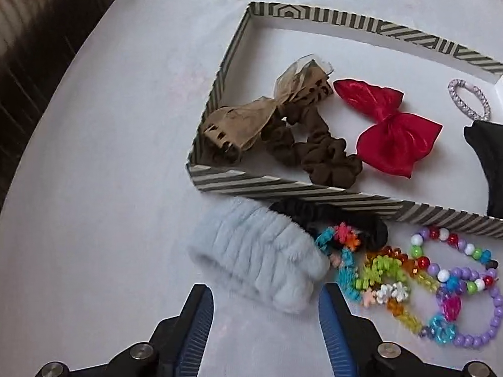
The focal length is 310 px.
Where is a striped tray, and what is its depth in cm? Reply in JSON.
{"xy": [231, 180], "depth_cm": 20.2}
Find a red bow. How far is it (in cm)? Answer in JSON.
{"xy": [402, 139], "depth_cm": 22.5}
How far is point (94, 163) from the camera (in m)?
0.24
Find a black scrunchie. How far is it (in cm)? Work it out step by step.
Position in the image: (304, 212)
Opposite edges: (271, 205), (387, 236)
Apparent size = √((387 − 271)² + (236 − 205)²) = 120 px
Actual size ≈ 8.3 cm
Distance from the camera = focal length × actual size ÷ apparent size = 310 × 8.3 ÷ 120 = 21.4 cm
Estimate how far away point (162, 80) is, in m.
0.28
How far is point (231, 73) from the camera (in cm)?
26.2
